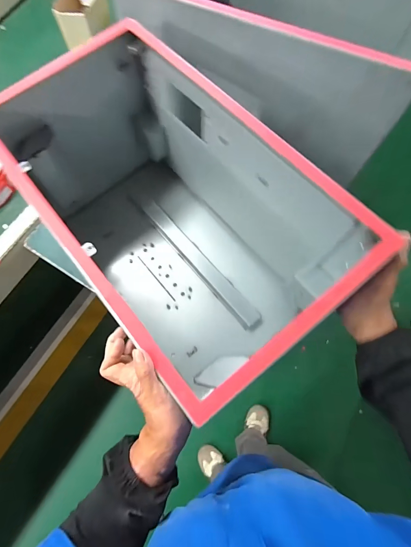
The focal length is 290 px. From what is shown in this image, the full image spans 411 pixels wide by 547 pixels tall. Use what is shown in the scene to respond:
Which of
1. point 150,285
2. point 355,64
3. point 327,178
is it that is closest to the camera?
point 327,178

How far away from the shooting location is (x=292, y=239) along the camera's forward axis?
0.519 m

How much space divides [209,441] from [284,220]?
3.457 ft

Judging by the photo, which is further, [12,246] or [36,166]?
[12,246]

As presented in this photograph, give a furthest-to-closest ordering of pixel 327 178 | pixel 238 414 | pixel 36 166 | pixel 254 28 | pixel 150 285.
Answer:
pixel 238 414
pixel 150 285
pixel 36 166
pixel 254 28
pixel 327 178

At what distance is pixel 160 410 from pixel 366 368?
0.261 m

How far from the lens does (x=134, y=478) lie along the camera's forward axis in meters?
0.296

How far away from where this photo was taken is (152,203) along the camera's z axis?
709mm

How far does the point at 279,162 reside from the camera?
0.412 metres

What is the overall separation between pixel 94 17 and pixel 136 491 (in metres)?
1.045

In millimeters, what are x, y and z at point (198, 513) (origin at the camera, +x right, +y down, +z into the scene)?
(-8, 234, 278)

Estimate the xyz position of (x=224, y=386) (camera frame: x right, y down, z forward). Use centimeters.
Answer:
(1.8, 11.4, 29.3)

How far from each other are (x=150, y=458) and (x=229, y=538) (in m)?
0.102

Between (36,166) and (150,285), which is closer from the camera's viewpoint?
(36,166)

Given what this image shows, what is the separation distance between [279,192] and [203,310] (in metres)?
0.292

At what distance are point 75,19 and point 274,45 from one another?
62.3cm

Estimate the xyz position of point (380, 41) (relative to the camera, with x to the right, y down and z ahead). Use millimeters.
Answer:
(347, -464, 633)

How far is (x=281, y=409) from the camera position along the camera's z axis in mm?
1155

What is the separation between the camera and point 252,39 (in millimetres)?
475

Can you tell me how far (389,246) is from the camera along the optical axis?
0.339 meters

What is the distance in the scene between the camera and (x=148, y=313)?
63.4 cm

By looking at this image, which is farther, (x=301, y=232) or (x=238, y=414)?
(x=238, y=414)

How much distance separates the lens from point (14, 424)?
1160 mm
